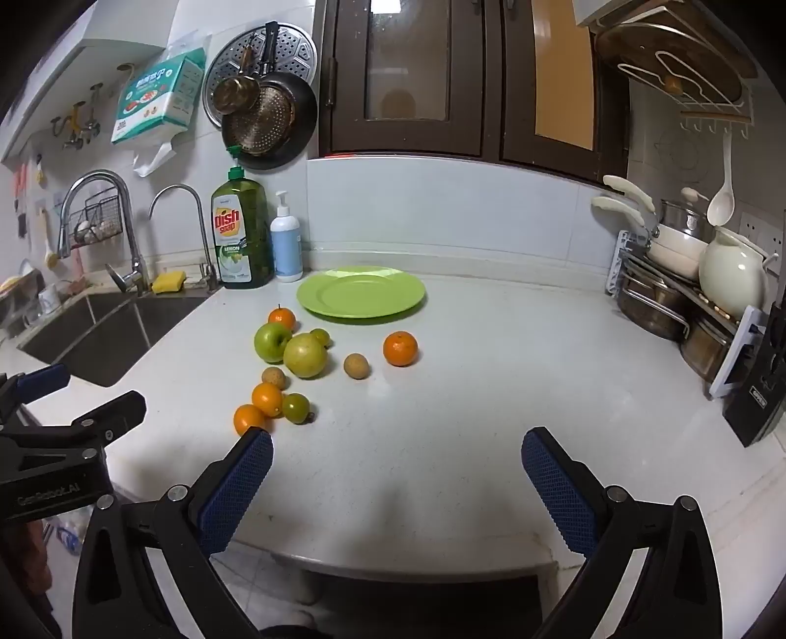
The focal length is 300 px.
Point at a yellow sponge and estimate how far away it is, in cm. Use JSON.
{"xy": [167, 282], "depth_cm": 59.6}
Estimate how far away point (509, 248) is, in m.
0.62
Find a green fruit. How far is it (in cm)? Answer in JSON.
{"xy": [304, 353], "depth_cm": 31.8}
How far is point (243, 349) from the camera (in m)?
0.38
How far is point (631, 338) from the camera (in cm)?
44.7
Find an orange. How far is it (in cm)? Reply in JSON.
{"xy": [399, 349], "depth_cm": 35.2}
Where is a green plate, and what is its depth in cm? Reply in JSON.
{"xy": [348, 291], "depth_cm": 54.4}
